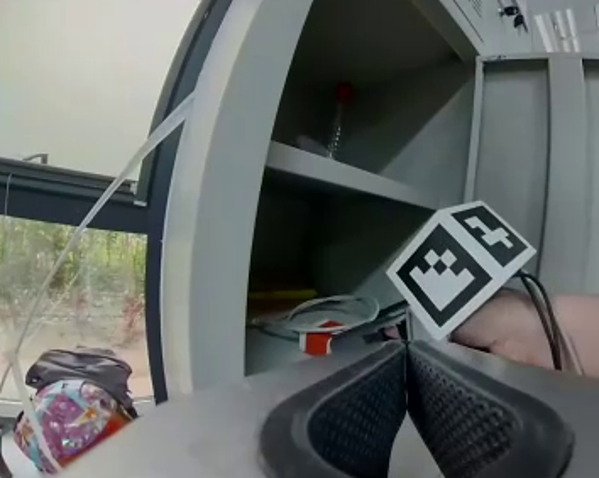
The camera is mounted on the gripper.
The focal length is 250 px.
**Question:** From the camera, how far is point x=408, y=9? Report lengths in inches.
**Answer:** about 8.2 inches

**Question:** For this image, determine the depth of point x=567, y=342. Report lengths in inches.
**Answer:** about 4.0 inches

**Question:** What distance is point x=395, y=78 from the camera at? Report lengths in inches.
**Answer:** about 15.3 inches

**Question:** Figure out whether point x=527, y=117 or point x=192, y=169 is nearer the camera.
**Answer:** point x=192, y=169

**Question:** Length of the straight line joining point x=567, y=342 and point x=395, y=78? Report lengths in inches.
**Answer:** about 18.5 inches

